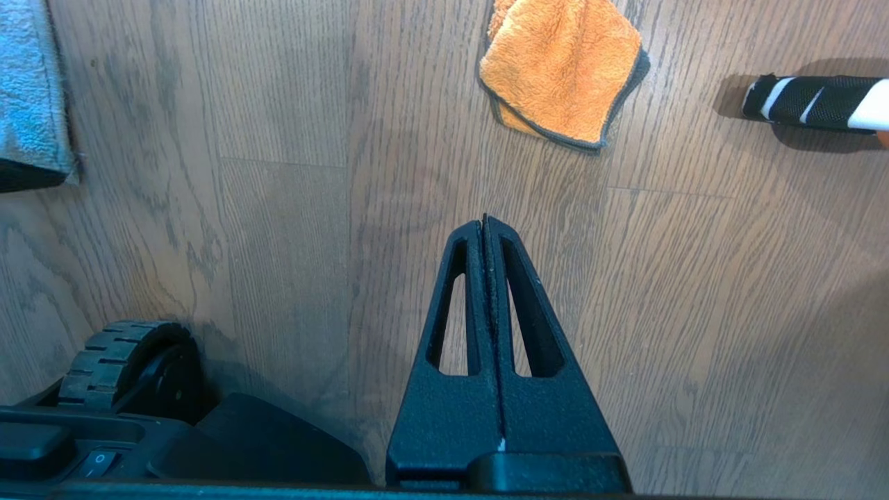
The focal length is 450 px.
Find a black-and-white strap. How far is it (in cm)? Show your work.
Pixel: (841, 103)
Edges: (815, 126), (816, 77)
Span in the image = √((816 − 815)² + (126 − 77)²) = 49 px
True span ≈ 3.5 cm
Depth = focal length × true span ÷ span in the image = 450 × 3.5 ÷ 49 = 32.1 cm
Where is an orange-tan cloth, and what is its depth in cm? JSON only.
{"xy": [563, 67], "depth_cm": 36.0}
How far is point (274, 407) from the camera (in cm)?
50.1
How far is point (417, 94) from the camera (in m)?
0.41
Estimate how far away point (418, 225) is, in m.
0.46
